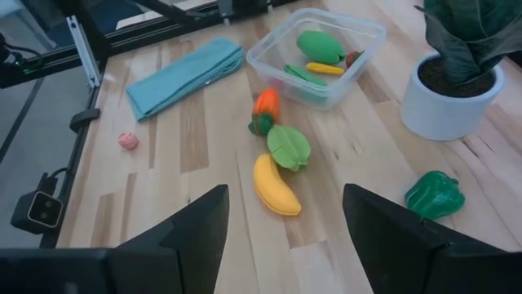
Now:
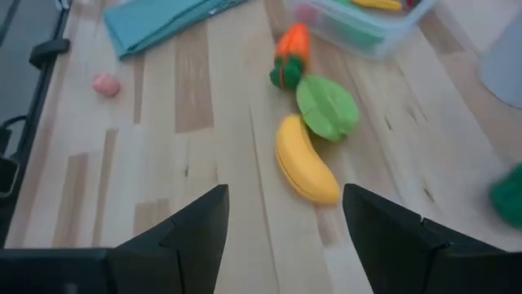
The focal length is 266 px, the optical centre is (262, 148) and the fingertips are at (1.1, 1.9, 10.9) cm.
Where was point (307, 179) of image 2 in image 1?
[276, 199]
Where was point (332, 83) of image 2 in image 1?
[292, 129]
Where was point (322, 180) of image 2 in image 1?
[287, 199]
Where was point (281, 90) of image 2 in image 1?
[257, 136]
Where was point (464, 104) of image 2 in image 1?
[390, 138]
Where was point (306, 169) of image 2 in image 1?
[275, 192]
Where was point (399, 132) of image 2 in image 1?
[343, 161]
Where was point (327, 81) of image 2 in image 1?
[289, 128]
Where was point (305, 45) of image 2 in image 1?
[274, 103]
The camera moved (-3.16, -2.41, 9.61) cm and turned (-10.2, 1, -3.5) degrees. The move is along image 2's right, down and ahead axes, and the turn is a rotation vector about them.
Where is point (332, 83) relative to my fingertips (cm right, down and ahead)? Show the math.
In image 1: (292, 129)
Lens distortion: small
Corrected for the turn = (292, 129) rotated by (10.2, -1, 3.5) degrees = (291, 82)
Disparity in x = 291 − 332 = -41 px
Pixels from centre = 291 − 262 = 29 px
Depth = (focal length × move right − pixels from centre × move ahead) ÷ disparity = (266 × (-3.16) − 29 × 9.61) ÷ (-41) = (-840.56 − 278.69) ÷ (-41) = -1119.25 ÷ (-41) = 27.3 cm
Right of the camera = (x − centre x) × depth ÷ focal length = (332 − 262) × 27.3 ÷ 266 = 7.2 cm
Down from the camera = (y − centre y) × depth ÷ focal length = (83 − 148) × 27.3 ÷ 266 = -6.7 cm
From the fingertips = (right, down, depth) − fingertips = (7.2, -6.7, 27.3) − (1.1, 1.9, 10.9) = (6.1, -8.6, 16.4) cm
Between the fingers? no
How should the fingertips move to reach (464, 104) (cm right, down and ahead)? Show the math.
In image 1: (390, 138)
Lens distortion: small
Corrected for the turn = (390, 138) rotated by (10.2, -1, 3.5) degrees = (389, 98)
Disparity in x = 389 − 464 = -75 px
Pixels from centre = 389 − 262 = 127 px
Depth = (focal length × move right − pixels from centre × move ahead) ÷ disparity = (266 × (-3.16) − 127 × 9.61) ÷ (-75) = (-840.56 − 1220.47) ÷ (-75) = -2061.03 ÷ (-75) = 27.5 cm
Right of the camera ≈ 21.1 cm
Down from the camera ≈ -4.6 cm
From the fingertips = (right, down, depth) − fingertips = (21.1, -4.6, 27.5) − (1.1, 1.9, 10.9) = (20.0, -6.5, 16.6) cm
Between the fingers? no
